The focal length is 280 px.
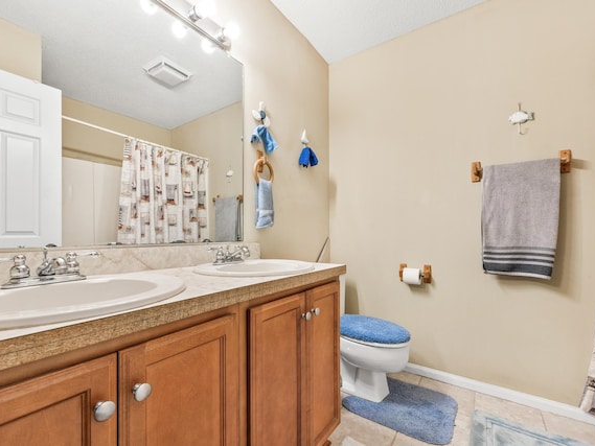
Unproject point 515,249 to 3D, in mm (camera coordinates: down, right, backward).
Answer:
(148, 1229, -1592)

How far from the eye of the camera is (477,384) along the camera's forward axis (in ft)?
5.73

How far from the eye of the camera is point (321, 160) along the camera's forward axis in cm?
230

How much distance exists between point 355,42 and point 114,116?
181 centimetres

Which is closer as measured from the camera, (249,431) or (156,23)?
(249,431)

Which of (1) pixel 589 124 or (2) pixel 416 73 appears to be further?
(2) pixel 416 73

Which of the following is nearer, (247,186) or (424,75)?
(247,186)

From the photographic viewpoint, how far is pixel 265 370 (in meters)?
0.90

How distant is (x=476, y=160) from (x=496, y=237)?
0.50 m

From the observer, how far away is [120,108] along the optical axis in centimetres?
111

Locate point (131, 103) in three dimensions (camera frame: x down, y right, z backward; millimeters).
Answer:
(-478, -667, -1138)

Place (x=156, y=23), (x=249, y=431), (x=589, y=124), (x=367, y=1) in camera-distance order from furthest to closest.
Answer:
(x=367, y=1) → (x=589, y=124) → (x=156, y=23) → (x=249, y=431)

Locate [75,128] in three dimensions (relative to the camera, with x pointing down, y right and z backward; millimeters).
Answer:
(-322, -760, -973)

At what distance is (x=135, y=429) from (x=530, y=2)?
2.60 metres

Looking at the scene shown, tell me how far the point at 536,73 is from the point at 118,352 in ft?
7.52

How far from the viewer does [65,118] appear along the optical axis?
95cm

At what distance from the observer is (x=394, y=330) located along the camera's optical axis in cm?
162

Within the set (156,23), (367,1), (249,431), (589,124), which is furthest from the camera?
(367,1)

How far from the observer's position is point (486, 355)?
68.1 inches

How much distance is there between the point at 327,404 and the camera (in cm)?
122

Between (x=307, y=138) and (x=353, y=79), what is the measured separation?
25.8 inches

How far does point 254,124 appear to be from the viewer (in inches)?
65.4

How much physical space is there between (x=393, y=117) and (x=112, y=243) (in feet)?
6.33
